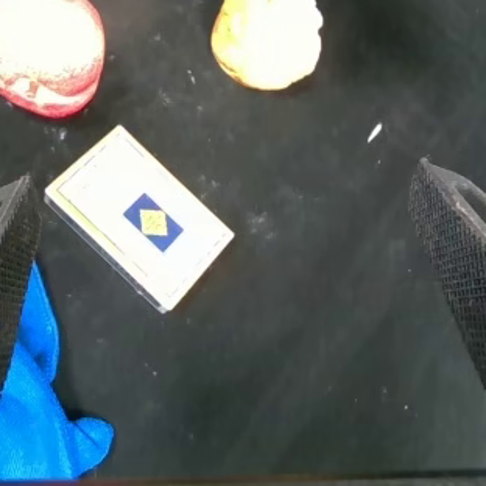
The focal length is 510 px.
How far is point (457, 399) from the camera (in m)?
0.334
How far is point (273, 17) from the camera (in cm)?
33.1
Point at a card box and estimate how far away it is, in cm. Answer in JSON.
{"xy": [142, 217], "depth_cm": 28.9}
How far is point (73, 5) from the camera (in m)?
0.271
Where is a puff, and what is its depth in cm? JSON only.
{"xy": [270, 31], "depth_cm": 33.2}
